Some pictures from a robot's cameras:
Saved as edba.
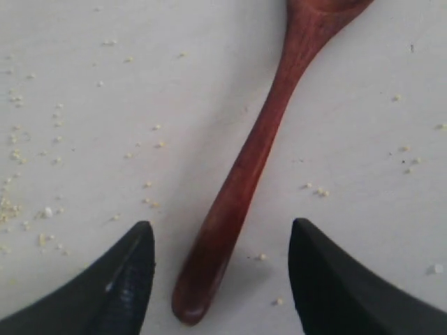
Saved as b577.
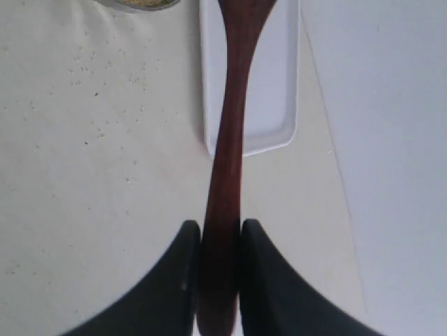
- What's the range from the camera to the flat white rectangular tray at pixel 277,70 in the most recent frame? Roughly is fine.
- 49cm
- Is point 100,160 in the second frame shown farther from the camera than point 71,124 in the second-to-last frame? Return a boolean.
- true
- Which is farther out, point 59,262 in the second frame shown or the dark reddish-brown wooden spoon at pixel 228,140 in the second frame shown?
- point 59,262 in the second frame shown
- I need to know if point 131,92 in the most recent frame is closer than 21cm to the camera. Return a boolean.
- false
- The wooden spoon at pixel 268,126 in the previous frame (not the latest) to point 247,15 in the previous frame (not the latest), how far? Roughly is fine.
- 5cm
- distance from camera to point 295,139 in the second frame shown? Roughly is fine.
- 55cm
